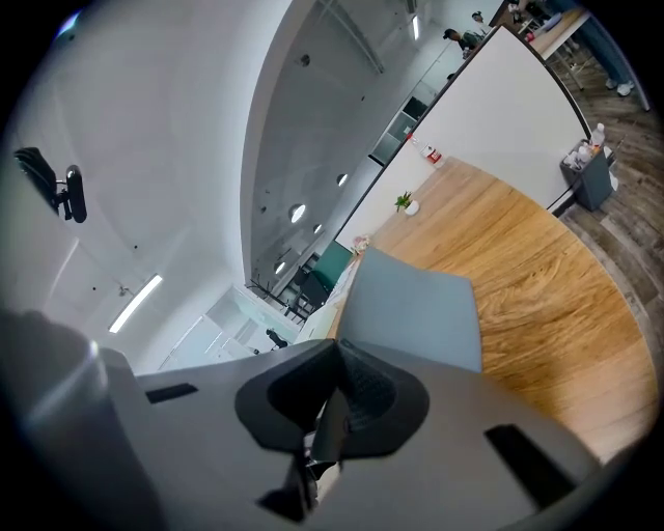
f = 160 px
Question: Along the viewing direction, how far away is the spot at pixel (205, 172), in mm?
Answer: 1400 millimetres

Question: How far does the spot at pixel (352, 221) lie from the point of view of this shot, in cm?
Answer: 108.7 centimetres

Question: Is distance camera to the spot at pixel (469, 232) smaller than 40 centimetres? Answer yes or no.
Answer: yes

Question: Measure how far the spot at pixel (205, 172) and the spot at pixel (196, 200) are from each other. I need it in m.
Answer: 0.622 metres

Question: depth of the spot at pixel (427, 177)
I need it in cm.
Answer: 70.0 centimetres

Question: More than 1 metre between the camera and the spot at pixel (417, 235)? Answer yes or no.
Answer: no

